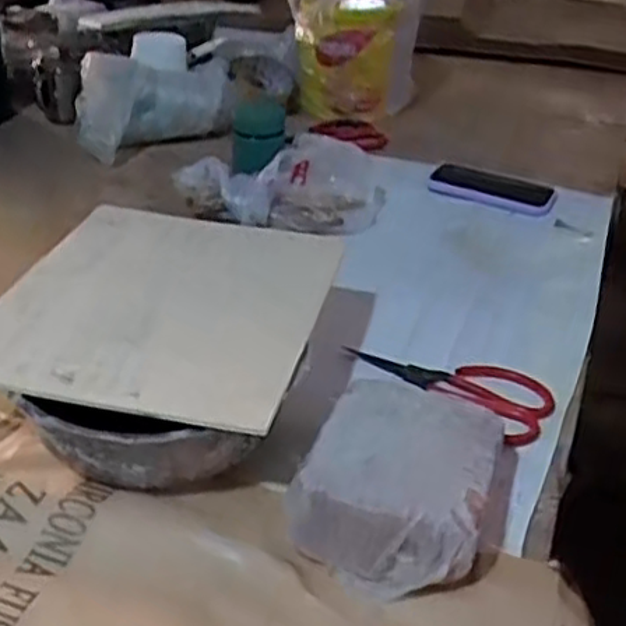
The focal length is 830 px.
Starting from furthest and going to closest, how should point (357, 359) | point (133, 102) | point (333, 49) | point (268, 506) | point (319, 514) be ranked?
point (333, 49)
point (133, 102)
point (357, 359)
point (268, 506)
point (319, 514)

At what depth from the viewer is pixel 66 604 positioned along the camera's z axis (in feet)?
1.61

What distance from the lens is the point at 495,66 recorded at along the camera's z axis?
171.1 cm

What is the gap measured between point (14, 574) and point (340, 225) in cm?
56.7

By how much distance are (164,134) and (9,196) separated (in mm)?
310

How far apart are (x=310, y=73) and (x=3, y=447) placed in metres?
0.91

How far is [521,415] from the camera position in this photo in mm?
675

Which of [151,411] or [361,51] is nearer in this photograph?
[151,411]

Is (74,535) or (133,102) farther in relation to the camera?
(133,102)

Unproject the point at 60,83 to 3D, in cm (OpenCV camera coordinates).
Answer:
(-37.3, -33.9, 122.5)

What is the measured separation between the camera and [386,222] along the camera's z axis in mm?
986

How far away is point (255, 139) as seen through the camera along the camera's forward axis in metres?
1.06

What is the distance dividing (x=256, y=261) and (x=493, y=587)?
35.0 cm

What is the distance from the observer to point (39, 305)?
0.65 meters

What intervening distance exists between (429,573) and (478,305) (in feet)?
1.66

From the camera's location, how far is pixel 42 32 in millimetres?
1396

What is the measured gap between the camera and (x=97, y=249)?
2.352 feet

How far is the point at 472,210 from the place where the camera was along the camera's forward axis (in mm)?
1039

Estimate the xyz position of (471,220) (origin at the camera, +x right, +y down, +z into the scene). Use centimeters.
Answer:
(19.2, -11.3, 102.2)

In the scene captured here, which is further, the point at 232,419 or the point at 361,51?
the point at 361,51

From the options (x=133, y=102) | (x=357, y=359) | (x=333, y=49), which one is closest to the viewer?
(x=357, y=359)

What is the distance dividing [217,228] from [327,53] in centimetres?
64.1

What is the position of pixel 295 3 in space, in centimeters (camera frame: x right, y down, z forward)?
(-2.9, -49.6, 134.7)
